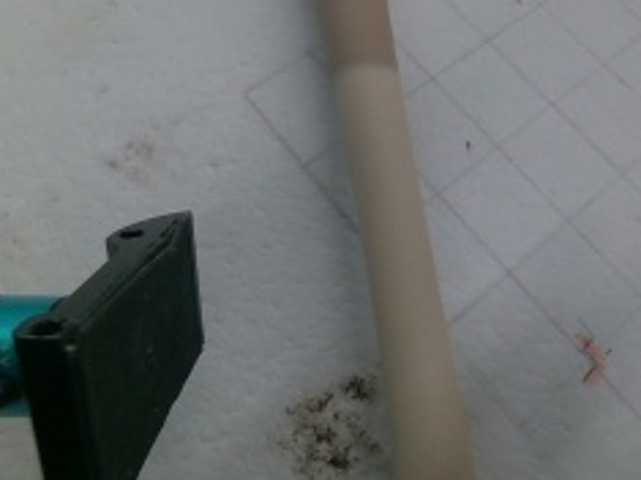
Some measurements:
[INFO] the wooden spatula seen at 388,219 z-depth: 0.131 meters
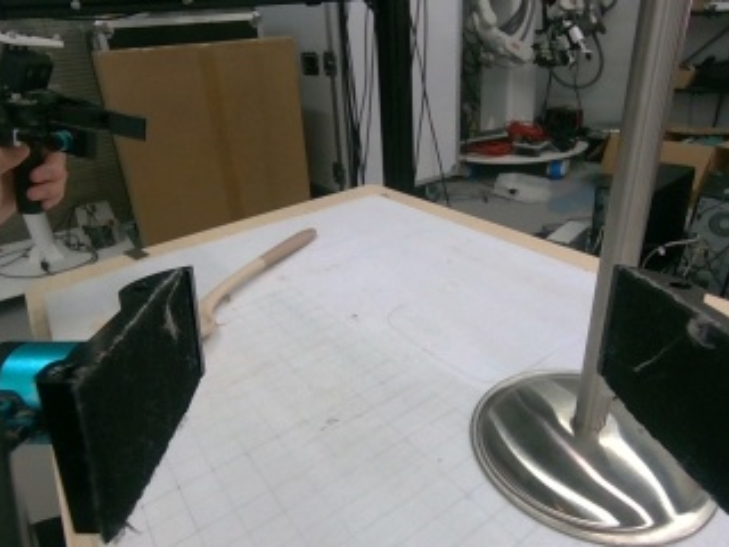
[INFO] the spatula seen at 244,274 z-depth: 0.571 meters
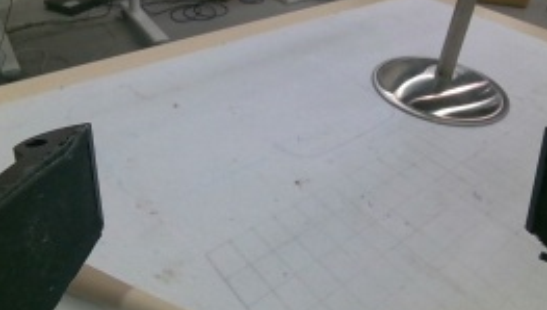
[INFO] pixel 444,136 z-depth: 0.433 meters
